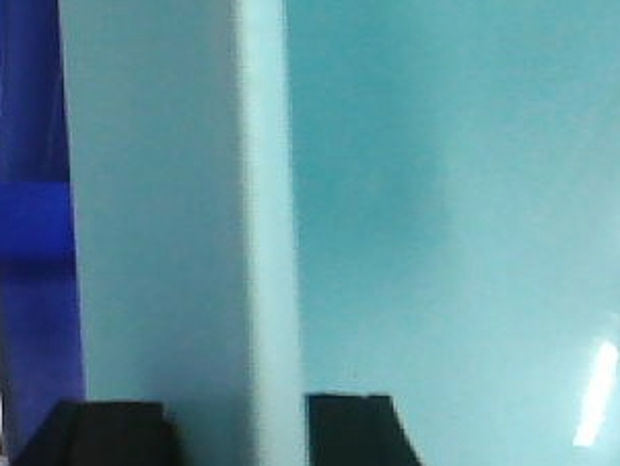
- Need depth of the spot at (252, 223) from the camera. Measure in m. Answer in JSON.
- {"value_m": 0.095}
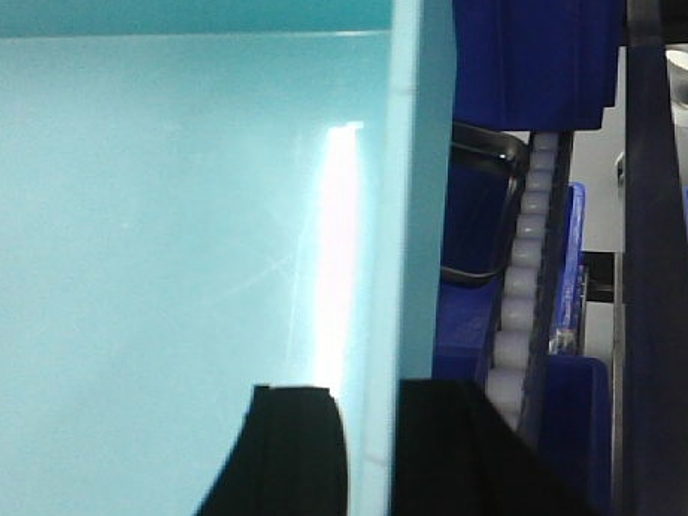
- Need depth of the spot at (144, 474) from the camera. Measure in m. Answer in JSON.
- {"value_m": 0.202}
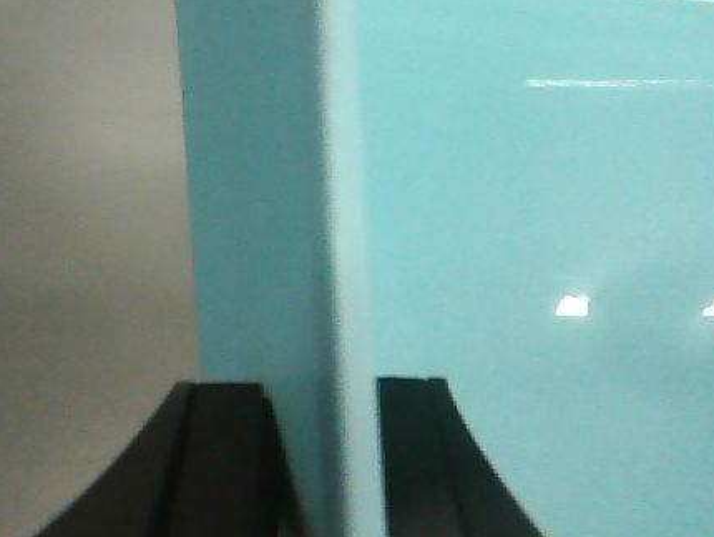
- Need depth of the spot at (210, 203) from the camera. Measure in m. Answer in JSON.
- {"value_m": 0.162}
